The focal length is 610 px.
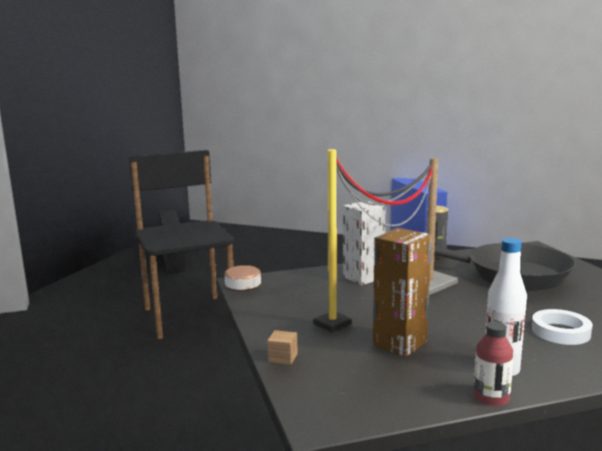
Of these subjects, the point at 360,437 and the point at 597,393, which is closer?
the point at 360,437

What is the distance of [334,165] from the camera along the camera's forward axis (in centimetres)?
114.0

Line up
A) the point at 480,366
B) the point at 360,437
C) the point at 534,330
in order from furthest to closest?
1. the point at 534,330
2. the point at 480,366
3. the point at 360,437

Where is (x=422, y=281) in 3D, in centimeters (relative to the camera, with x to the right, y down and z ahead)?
(21.9, 10.1, 110.1)

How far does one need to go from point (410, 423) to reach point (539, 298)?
0.588 m

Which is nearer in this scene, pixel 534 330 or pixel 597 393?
pixel 597 393

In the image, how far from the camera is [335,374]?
3.432 ft

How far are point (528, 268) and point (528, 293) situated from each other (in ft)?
0.527

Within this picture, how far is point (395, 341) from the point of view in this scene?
110.8cm

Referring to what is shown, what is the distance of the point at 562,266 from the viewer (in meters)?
1.484

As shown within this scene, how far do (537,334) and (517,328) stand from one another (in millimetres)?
193

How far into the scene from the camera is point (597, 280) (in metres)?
1.444

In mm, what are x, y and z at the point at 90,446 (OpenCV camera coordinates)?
(-758, 794, 2167)

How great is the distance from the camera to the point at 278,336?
1097mm

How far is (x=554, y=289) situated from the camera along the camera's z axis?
4.580 ft

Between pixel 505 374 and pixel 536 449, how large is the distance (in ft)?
4.579

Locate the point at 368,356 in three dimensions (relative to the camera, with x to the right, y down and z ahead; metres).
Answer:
(0.123, 0.238, 1.105)

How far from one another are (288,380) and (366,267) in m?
0.476

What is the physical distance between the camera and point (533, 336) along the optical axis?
117.0cm

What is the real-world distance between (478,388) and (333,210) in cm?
41.3

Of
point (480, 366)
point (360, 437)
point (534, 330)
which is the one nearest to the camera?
point (360, 437)

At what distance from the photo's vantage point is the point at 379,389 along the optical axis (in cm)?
99.7
